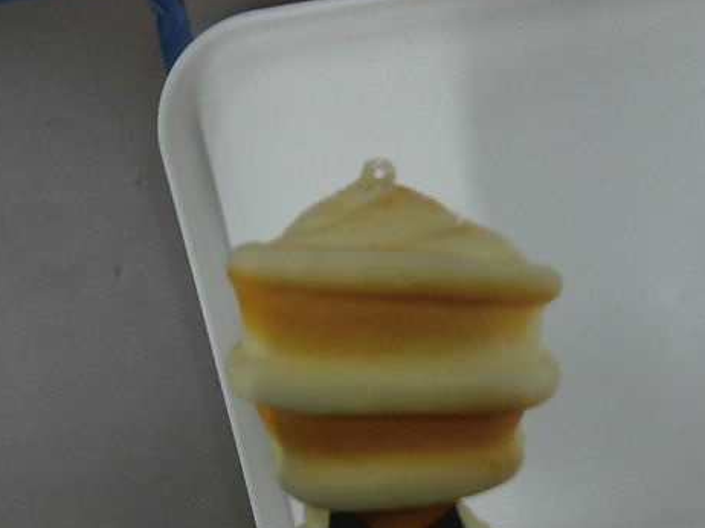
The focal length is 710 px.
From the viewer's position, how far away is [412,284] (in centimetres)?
10.7

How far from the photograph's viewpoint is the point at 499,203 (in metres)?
0.222

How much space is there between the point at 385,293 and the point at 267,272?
1.9 centimetres

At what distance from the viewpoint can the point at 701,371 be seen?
24.5 centimetres

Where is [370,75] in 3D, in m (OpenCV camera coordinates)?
(0.005, -0.055, 0.208)

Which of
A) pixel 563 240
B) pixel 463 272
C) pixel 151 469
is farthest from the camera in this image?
pixel 151 469

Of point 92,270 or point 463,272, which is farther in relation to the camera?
point 92,270

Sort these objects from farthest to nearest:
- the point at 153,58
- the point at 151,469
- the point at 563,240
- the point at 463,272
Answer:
the point at 151,469 → the point at 563,240 → the point at 153,58 → the point at 463,272

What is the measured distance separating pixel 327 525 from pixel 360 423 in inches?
1.25

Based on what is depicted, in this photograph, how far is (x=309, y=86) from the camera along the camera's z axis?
0.209 metres

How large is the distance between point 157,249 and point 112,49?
63 mm

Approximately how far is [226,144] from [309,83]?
0.102ft

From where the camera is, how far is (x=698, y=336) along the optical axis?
240 millimetres

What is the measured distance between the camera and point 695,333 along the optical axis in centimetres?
24.0

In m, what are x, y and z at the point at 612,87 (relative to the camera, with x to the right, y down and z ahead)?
(0.077, -0.052, 0.211)

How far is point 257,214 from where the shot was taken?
222mm

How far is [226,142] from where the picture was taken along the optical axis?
0.214 metres

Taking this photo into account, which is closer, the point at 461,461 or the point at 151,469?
the point at 461,461

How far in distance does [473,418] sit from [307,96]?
12.6cm

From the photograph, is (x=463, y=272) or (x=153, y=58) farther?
(x=153, y=58)

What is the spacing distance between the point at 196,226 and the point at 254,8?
0.219ft

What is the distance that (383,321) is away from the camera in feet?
0.355

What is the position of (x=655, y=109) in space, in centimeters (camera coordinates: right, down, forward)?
(9.0, -4.6, 21.3)
